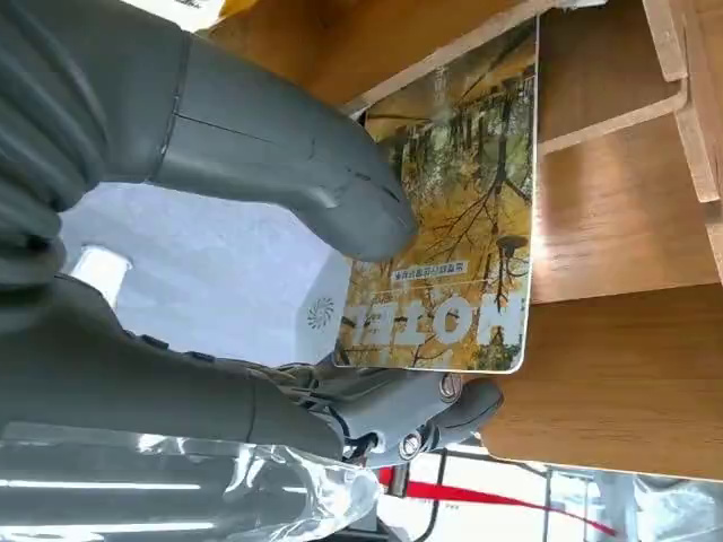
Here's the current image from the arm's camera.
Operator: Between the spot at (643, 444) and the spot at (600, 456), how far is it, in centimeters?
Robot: approximately 1.5 cm
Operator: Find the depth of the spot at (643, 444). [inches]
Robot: approximately 6.2 in
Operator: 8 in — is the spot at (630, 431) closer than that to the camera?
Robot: yep
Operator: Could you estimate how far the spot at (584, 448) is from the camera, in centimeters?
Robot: approximately 17.0 cm
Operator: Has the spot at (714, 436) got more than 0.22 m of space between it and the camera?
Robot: nope
